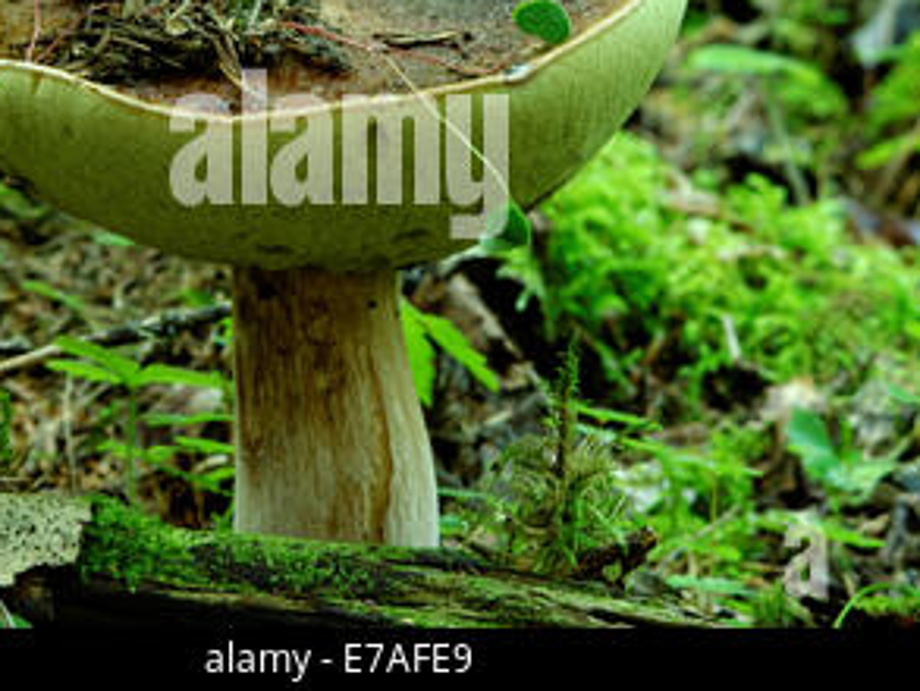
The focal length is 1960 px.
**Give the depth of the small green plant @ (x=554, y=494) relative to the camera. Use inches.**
around 15.7 inches

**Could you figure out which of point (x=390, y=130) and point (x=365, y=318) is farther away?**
point (x=365, y=318)

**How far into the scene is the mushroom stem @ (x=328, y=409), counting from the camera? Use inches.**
around 16.3 inches

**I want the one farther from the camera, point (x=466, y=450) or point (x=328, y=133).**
point (x=466, y=450)

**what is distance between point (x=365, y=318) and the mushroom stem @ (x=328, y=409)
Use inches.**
around 0.8 inches

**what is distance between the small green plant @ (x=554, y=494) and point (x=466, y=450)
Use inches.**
around 4.3 inches

